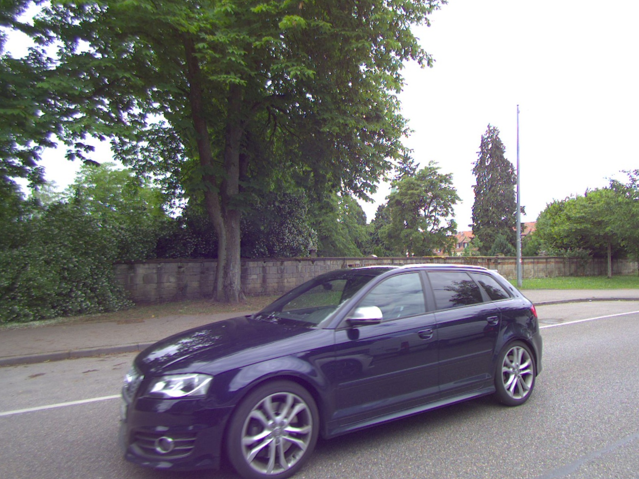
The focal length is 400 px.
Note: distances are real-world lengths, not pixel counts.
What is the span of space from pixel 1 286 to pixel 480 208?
177 ft

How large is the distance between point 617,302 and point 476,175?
149ft

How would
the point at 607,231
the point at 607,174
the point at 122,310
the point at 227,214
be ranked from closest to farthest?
the point at 122,310
the point at 227,214
the point at 607,174
the point at 607,231

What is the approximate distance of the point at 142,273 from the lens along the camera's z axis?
13.1 m

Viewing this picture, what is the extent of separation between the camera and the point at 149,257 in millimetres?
13133

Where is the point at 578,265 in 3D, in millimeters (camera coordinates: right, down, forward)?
(18335, 1738, 26982)

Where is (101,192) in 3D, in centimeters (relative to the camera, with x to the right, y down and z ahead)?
(-2756, -569, 5179)

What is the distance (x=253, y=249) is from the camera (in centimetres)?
1473

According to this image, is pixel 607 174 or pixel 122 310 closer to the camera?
pixel 122 310

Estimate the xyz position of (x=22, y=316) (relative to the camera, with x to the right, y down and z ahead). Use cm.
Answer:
(-668, 168, 931)

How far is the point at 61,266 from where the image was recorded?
10.2 meters

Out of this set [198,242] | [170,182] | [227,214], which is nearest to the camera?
[227,214]

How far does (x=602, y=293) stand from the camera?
14788 mm

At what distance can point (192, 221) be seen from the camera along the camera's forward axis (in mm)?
15412

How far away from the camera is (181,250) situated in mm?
14355

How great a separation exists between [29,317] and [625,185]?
25.9 metres

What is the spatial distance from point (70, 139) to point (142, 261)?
3.96 meters

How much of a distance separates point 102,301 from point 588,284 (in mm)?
19621

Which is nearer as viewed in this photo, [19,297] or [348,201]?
[19,297]

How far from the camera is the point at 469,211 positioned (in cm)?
5581

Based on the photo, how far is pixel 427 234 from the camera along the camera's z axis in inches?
2159

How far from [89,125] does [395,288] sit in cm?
639

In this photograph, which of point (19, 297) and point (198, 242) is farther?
point (198, 242)
